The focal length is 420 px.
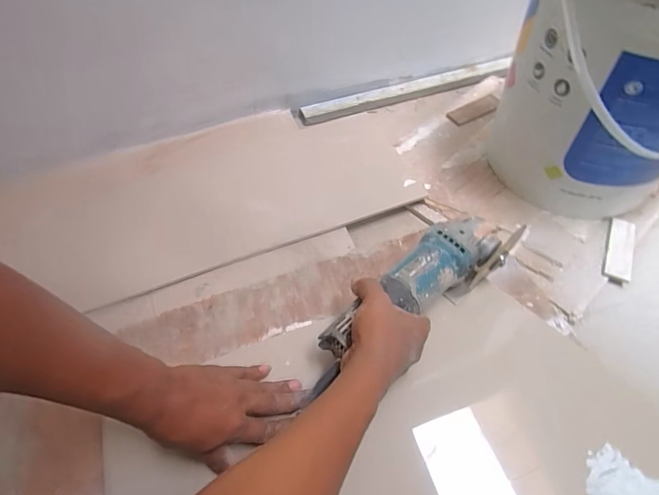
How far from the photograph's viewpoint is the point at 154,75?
2.071ft

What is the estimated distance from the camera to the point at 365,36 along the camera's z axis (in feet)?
2.375

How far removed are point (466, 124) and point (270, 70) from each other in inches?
14.09

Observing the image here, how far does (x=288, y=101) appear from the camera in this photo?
31.02 inches

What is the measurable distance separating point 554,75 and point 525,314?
80.08 inches

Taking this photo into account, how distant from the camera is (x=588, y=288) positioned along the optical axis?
0.551 meters

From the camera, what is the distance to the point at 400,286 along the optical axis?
444 millimetres

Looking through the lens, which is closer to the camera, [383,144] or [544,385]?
[383,144]

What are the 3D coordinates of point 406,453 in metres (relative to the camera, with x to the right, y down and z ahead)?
(0.449, 1.201, 2.466)

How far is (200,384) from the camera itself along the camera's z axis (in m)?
0.390

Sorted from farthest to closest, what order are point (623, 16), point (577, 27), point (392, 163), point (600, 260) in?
point (392, 163), point (600, 260), point (577, 27), point (623, 16)

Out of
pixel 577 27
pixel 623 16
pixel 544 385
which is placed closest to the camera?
pixel 623 16

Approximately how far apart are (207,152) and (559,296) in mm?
596

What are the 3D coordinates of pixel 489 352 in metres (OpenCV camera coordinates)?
(0.903, 0.592, 2.379)

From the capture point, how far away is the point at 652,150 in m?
0.491

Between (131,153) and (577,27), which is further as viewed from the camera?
(131,153)

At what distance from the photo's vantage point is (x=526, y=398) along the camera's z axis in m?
2.417

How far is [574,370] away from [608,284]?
73.48 inches

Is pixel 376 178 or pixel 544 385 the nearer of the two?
pixel 376 178

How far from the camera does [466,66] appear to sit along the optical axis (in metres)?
0.843

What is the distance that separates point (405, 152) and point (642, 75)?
0.353 metres

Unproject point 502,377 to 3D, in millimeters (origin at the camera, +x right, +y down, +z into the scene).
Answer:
(956, 719, 2341)

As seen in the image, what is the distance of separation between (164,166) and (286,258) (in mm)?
294
